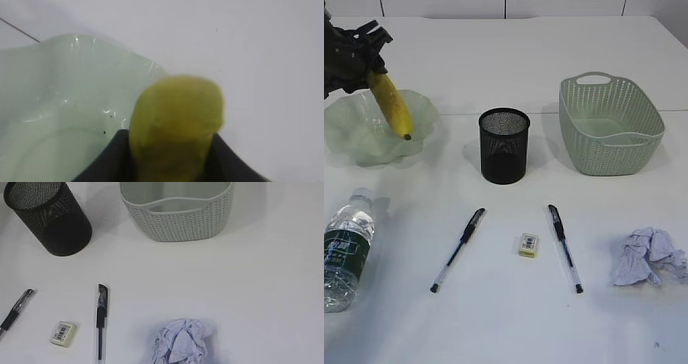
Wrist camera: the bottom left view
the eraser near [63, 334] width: 0.027 m
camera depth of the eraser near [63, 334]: 0.448 m
